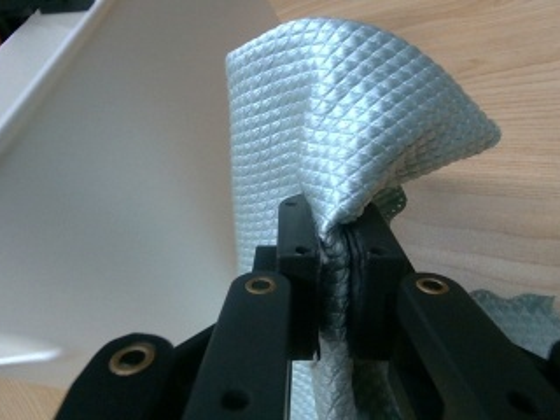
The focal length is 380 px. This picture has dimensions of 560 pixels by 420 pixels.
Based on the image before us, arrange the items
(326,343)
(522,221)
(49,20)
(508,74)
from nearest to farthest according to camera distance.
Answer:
(326,343), (522,221), (508,74), (49,20)

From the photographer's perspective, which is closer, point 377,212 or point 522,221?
point 377,212

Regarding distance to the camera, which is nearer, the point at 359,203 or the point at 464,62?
the point at 359,203

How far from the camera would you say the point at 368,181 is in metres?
0.09

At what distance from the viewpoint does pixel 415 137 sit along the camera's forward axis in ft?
0.28

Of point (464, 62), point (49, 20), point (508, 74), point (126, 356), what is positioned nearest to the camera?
point (126, 356)

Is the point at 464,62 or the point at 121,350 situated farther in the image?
the point at 464,62

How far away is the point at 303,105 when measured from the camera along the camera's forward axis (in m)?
0.09

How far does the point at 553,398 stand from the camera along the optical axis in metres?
0.05

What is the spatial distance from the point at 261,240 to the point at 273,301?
0.171ft

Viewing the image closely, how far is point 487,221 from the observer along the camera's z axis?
0.551ft

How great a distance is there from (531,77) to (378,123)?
16.4 cm

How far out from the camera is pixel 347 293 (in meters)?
0.08

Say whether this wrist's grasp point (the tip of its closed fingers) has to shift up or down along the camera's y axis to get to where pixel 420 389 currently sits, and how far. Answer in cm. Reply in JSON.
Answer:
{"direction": "down", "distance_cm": 2.5}

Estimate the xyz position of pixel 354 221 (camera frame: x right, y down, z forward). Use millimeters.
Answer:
(18, 3, 90)

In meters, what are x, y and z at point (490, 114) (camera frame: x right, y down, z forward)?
(0.111, -0.050, 0.198)

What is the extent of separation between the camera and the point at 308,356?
0.272ft

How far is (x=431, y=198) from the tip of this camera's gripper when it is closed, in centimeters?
10.2

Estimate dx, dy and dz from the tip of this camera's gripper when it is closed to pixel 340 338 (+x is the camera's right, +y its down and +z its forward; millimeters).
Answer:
(3, 23, -27)

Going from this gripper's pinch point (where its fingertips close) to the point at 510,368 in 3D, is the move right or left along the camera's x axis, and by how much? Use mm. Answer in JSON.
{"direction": "right", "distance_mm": 21}

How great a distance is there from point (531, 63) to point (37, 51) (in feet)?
1.06

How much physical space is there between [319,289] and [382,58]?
5.3 cm

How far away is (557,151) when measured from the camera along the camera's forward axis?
0.550 feet

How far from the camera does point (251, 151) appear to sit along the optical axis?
0.11m

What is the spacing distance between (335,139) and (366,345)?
0.05 meters

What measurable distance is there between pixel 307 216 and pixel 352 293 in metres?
0.02

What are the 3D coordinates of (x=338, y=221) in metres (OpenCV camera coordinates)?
(0.014, 0.003, 0.089)
